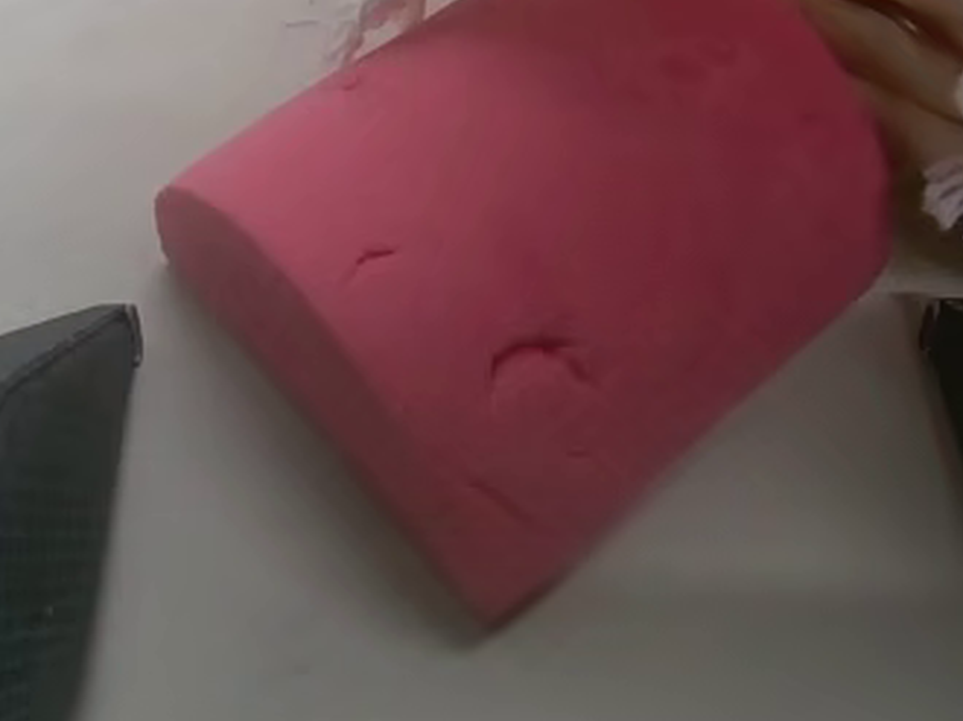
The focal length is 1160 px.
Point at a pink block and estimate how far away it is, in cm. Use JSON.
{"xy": [550, 258], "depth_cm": 8.2}
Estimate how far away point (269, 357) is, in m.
0.098
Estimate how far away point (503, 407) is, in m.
0.080
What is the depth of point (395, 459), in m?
0.083
